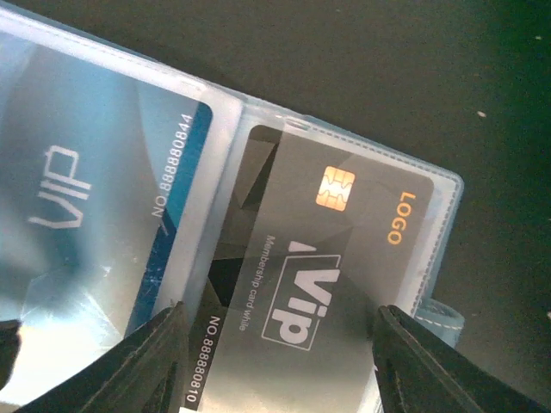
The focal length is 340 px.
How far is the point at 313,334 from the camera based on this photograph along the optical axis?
97 mm

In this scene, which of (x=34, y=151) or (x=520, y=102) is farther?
(x=520, y=102)

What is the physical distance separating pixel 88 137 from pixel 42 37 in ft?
0.08

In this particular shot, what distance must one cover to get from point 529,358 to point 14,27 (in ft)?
0.62

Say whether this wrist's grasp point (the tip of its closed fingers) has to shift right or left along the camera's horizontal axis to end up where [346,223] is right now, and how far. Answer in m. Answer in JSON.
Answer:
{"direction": "right", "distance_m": 0.018}

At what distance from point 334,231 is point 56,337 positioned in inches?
3.10

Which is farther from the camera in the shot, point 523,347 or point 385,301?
point 523,347

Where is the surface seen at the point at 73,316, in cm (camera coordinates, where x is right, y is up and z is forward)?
(-5.1, -2.8, 8.6)

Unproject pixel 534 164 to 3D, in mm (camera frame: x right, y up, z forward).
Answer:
(91, 15, 116)

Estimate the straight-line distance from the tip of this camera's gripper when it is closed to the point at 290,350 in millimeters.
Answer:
9

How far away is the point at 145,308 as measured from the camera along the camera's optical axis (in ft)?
0.29

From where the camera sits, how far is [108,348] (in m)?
0.09

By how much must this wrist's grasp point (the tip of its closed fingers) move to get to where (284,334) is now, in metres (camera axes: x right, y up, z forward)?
(0.001, -0.003, 0.001)

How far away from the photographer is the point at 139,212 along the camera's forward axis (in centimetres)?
8.6

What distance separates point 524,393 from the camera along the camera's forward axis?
4.83 inches

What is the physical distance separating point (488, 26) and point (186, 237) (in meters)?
0.12

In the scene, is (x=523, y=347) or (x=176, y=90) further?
(x=523, y=347)

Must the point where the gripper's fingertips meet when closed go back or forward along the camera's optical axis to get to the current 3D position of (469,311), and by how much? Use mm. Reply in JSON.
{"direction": "forward", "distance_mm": 22}

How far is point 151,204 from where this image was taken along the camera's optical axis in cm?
8.6

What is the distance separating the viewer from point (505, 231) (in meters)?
0.12

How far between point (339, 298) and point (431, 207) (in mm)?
37

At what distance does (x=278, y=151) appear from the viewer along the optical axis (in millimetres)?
91

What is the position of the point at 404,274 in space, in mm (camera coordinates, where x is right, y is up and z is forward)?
(38, -19, 98)

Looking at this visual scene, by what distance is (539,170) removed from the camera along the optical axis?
0.12m

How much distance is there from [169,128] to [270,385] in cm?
7.7
